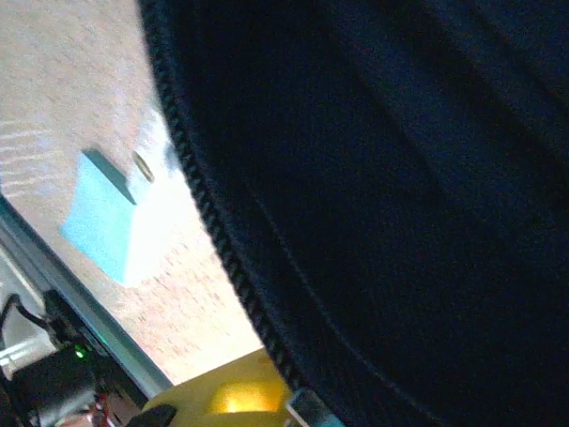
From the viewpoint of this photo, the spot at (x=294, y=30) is 0.157 meters away.
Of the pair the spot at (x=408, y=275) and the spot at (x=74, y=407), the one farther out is the spot at (x=74, y=407).
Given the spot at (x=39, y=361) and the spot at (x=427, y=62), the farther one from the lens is the spot at (x=39, y=361).
